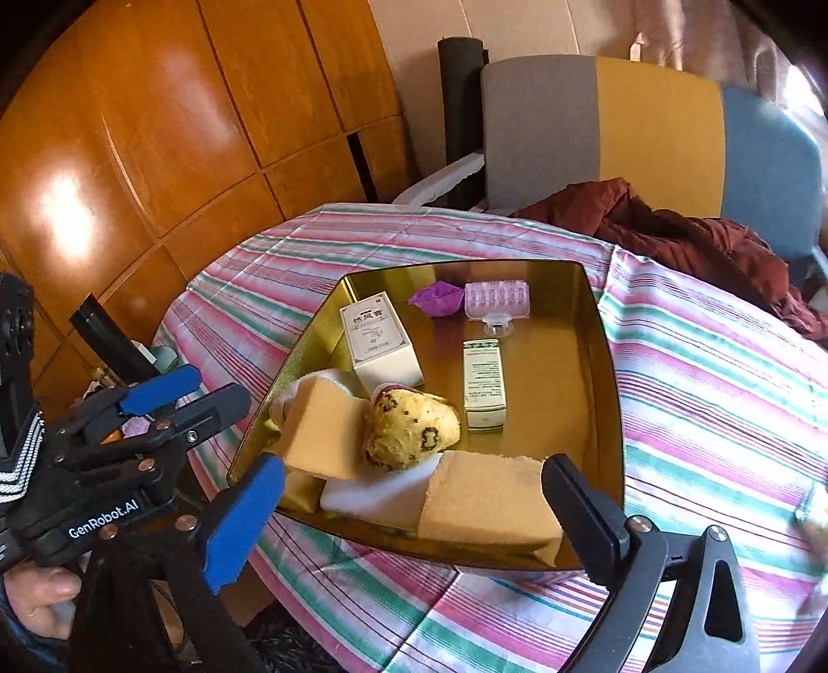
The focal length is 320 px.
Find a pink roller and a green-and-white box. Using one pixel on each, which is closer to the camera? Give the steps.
Pink roller: pixel (497, 298), depth ~ 30.4 cm
Green-and-white box: pixel (484, 383), depth ~ 23.9 cm
Depths: 23.9 < 30.4
Answer: green-and-white box
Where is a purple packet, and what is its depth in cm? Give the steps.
Position in the image: (440, 301)
Edges: (409, 299), (463, 299)
Apparent size = 463 - 409 = 54 px
Physical size ~ 5.6 cm
Distance from the camera = focal length * physical size / apparent size = 320 * 5.6 / 54 = 33.2 cm
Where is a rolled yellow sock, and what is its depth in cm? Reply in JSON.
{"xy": [414, 430], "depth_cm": 19.0}
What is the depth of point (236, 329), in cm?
46.8
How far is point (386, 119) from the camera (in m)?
1.076
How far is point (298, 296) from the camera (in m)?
0.476
